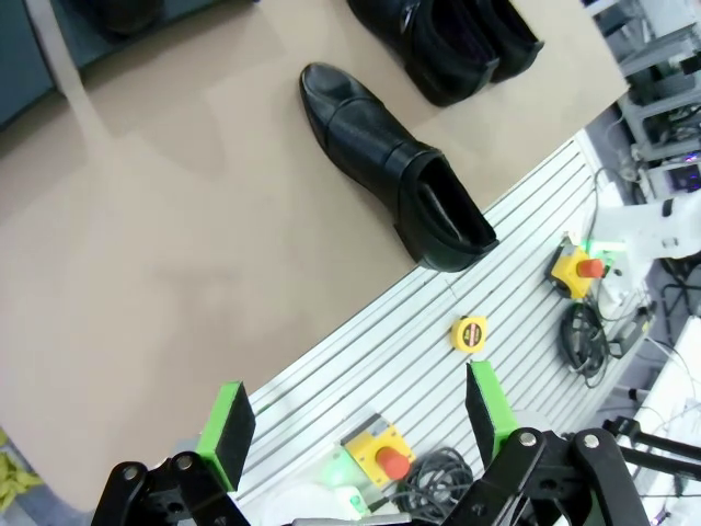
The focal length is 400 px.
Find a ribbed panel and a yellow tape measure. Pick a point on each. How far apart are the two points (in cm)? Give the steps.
Ribbed panel: pixel (438, 318), depth ~ 62.8 cm
Yellow tape measure: pixel (470, 332), depth ~ 62.2 cm
Offset in the image plane ~ 5.8 cm
Depth offset = 62.8 - 62.2 = 0.6 cm
Total distance = sqrt(offset in the image plane**2 + depth offset**2) = sqrt(5.8**2 + 0.6**2) = 5.8 cm
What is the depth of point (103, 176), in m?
0.34
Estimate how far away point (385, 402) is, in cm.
59.3
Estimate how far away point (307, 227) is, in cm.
41.3
